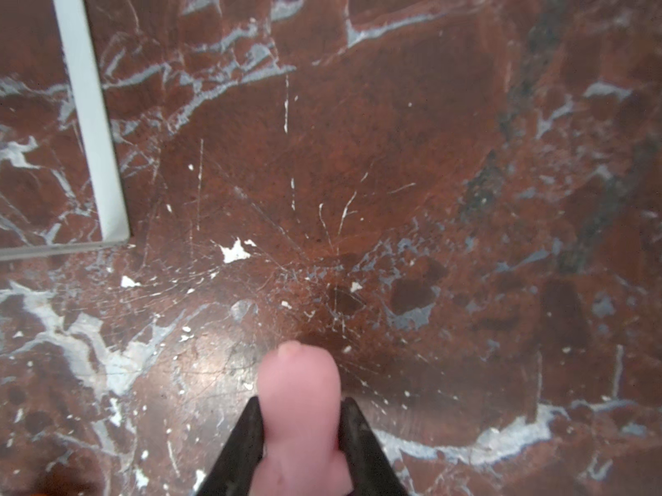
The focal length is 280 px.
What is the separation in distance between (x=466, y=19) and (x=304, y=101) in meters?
0.065

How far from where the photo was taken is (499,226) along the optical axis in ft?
0.381

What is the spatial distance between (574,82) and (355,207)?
0.088 metres

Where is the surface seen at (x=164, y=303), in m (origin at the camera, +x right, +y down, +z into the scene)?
(-0.073, 0.023, 0.114)

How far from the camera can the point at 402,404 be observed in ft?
0.395

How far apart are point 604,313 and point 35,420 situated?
9.84 inches

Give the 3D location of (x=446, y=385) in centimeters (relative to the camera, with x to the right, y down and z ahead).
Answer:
(4.6, 5.3, 12.0)

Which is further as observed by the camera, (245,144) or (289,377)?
(245,144)

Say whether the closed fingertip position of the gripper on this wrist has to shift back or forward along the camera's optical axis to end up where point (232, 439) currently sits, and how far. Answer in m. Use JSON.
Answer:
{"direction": "back", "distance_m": 0.023}

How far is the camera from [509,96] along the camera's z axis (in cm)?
11.2

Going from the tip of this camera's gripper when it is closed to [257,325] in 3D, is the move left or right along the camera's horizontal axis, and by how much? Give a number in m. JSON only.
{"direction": "left", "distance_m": 0.019}

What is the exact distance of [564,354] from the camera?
121 mm

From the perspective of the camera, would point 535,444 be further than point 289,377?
Yes

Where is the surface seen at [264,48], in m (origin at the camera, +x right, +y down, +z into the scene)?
(-0.027, -0.074, 0.108)

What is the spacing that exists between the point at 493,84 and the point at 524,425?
125 mm

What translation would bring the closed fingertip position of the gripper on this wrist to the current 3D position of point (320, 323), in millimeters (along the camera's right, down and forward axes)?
(8, -21, 24)

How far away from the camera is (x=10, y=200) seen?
0.109m

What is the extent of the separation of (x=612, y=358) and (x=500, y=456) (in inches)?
2.21

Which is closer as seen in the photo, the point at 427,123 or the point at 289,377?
the point at 289,377

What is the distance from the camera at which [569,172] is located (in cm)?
11.5

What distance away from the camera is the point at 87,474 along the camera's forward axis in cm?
11.9

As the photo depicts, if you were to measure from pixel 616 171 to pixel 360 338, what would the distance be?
0.110m

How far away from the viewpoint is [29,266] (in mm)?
111

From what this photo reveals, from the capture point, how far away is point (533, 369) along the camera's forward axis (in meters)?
0.121

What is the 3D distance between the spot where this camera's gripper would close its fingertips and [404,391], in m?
0.050
